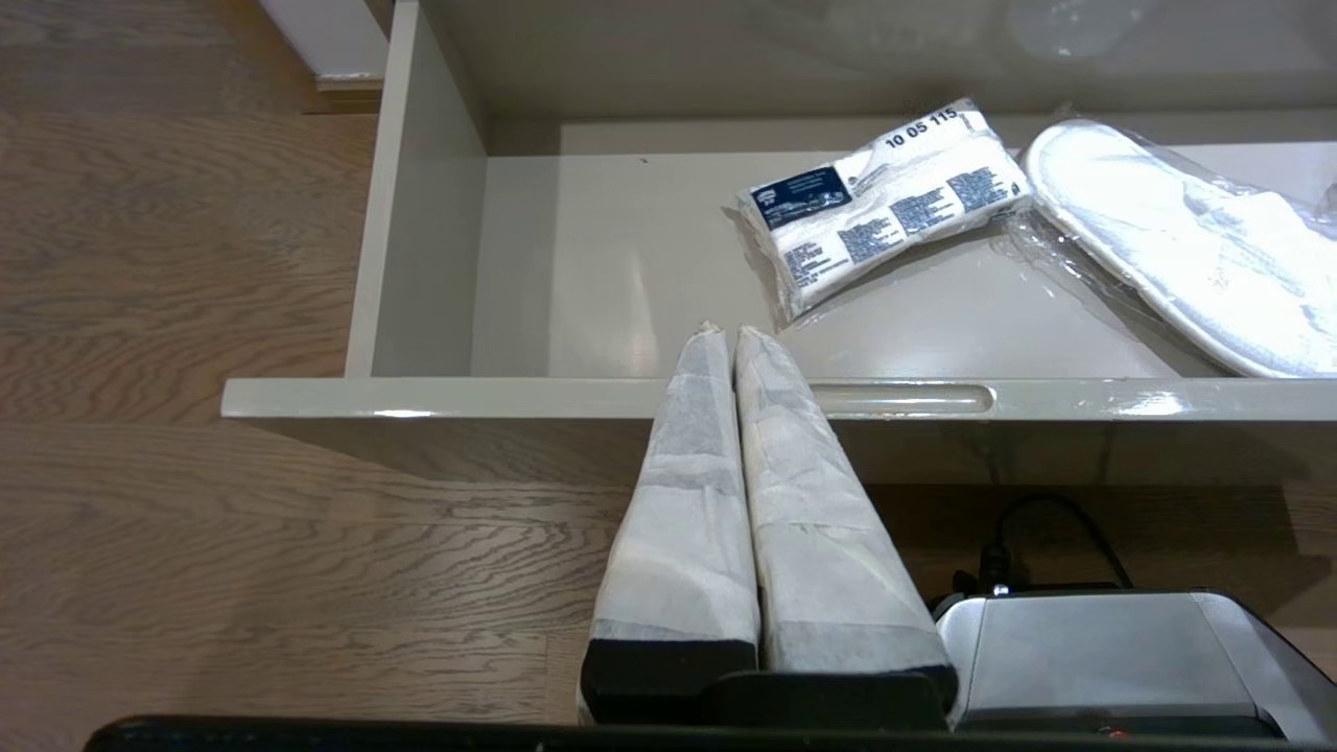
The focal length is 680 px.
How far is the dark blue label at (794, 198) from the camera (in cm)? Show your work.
Actual span ≈ 6.7 cm
Opposite edges: (760, 211), (841, 181)
Span in pixels = sqrt((841 - 760)^2 + (211 - 181)^2) = 86 px
Distance from the camera = focal length * actual span / span in pixels = 680 * 6.7 / 86 = 53.0 cm
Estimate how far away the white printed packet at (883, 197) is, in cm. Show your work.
Actual span ≈ 19.4 cm
Opposite edges: (769, 255), (999, 140)
Span in pixels = sqrt((999 - 769)^2 + (255 - 140)^2) = 257 px
Distance from the camera = focal length * actual span / span in pixels = 680 * 19.4 / 257 = 51.3 cm
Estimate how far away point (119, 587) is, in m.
0.91
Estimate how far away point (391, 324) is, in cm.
39.2
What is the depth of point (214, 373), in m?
0.96
